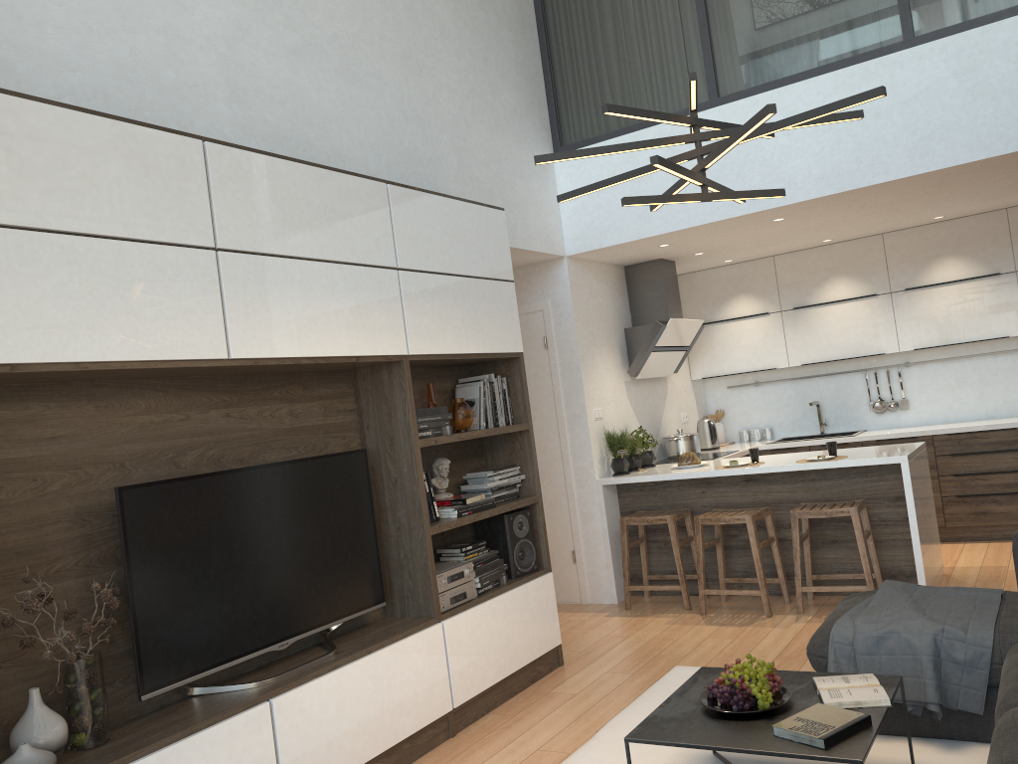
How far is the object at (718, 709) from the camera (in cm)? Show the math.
Opposite edges: (704, 706), (792, 695)
True size ≈ 28.9 cm
Size in pixels = √((792 - 704)² + (706 - 695)²) = 89 px
Focal length ≈ 880 px
Distance from the camera = focal length × true size / size in pixels = 880 × 28.9 / 89 = 285.8 cm
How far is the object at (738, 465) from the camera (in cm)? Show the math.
Opposite edges: (719, 466), (764, 464)
True size ≈ 29.0 cm
Size in pixels = √((764 - 719)² + (466 - 464)²) = 45 px
Distance from the camera = focal length × true size / size in pixels = 880 × 29.0 / 45 = 567.1 cm
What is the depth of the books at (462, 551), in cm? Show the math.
Opposite edges: (440, 555), (486, 547)
True size ≈ 23.4 cm
Size in pixels = √((486 - 440)² + (555 - 547)²) = 47 px
Distance from the camera = focal length × true size / size in pixels = 880 × 23.4 / 47 = 438.1 cm
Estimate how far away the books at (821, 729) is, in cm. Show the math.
Opposite edges: (772, 727), (869, 715)
True size ≈ 28.5 cm
Size in pixels = √((869 - 772)² + (727 - 715)²) = 98 px
Distance from the camera = focal length × true size / size in pixels = 880 × 28.5 / 98 = 255.9 cm
